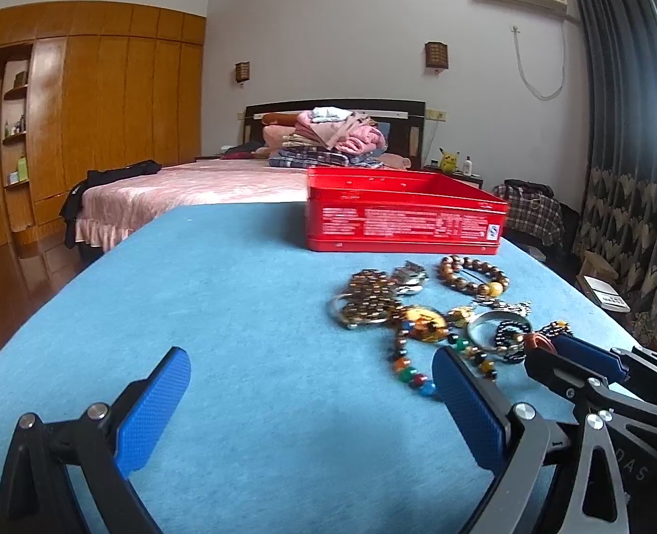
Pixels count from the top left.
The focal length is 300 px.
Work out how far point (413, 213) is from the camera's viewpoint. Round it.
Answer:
About 0.30 meters.
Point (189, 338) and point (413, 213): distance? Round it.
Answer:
About 0.25 meters.
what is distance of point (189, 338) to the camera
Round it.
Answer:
About 0.17 meters.
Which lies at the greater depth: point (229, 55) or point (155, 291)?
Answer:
Point (229, 55).
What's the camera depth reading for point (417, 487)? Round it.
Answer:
About 0.09 meters.
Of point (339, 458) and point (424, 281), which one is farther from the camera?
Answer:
Point (424, 281).
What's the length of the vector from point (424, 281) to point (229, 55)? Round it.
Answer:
About 3.81 meters.
